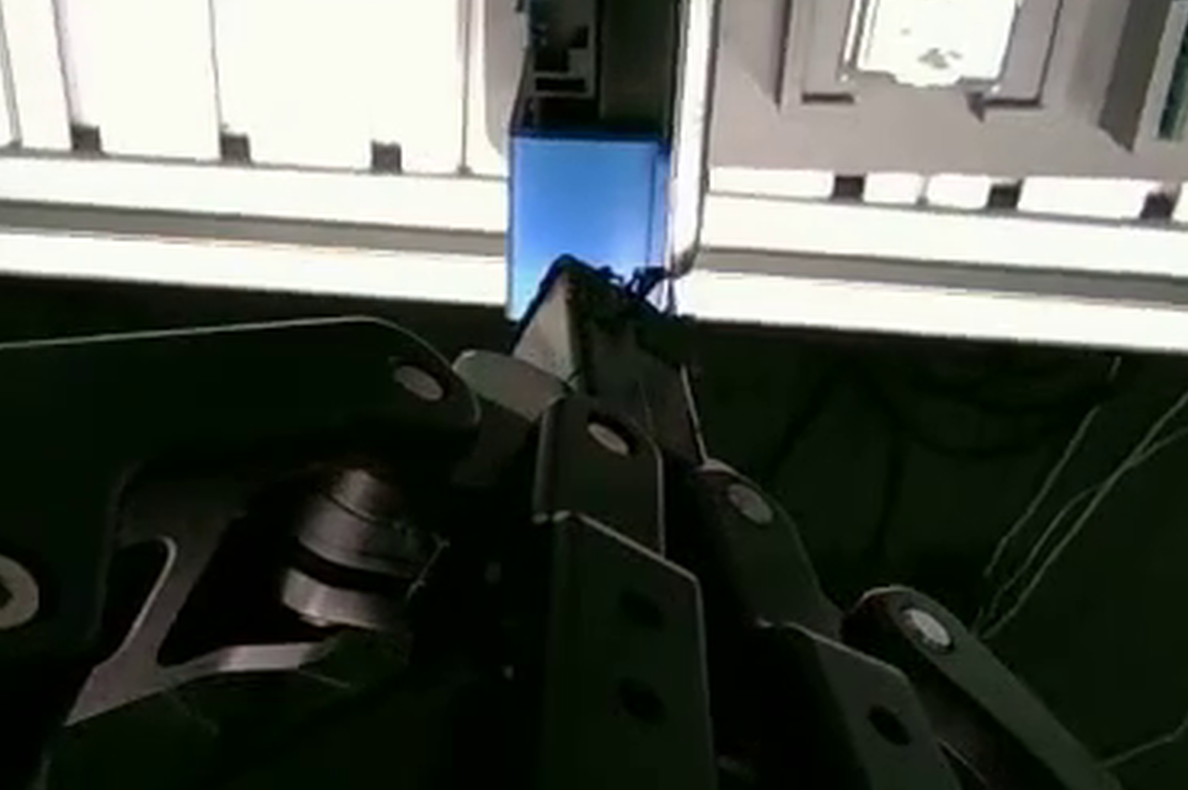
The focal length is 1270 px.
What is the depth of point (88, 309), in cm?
124.8
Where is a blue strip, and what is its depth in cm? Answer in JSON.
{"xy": [585, 194], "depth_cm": 16.4}
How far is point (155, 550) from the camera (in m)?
0.097
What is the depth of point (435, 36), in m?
0.308
